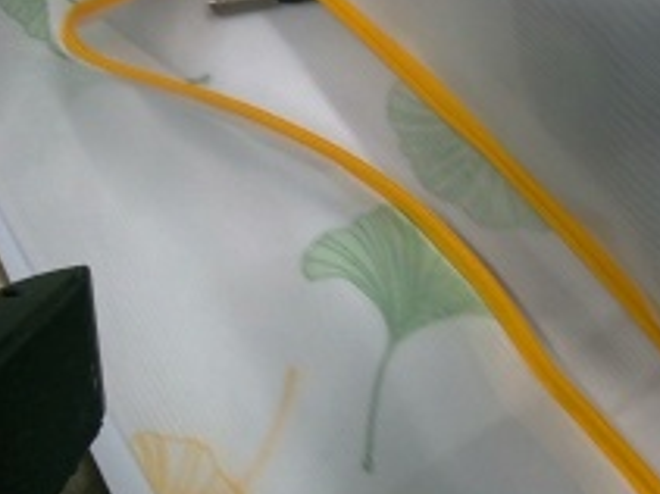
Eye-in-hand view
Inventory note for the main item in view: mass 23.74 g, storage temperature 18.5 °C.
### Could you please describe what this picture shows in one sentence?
It shows a close-up of a pale, fabric-like item printed with green and yellow fan-shaped leaves and edged with orange-yellow strips, with a dark gripper part at the left edge.

### How far does the spot at (502, 329) lie from the point of view of this shot? A rough figure will do.
The camera is separated from the spot at (502, 329) by 15 cm.

### Which would the camera see as farther away: the spot at (198, 326) or the spot at (51, 73)?
Of the spot at (198, 326) and the spot at (51, 73), the more remote from the camera is the spot at (51, 73).

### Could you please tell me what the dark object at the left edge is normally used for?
Gripping and holding objects

### distance camera the spot at (599, 451)
A rough figure will do.
Relative to the camera, the spot at (599, 451) sits at a depth of 14 cm.

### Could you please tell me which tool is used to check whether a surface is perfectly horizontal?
A spirit level

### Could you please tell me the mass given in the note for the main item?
23.74 g

### How far into the scene is the orange zipper located at (467, 254), counting from the camera? A rough figure will do.
In camera coordinates, the orange zipper located at (467, 254) has a depth of 15 cm.

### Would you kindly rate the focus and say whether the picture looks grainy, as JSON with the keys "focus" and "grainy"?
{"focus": "slightly blurry", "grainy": true}

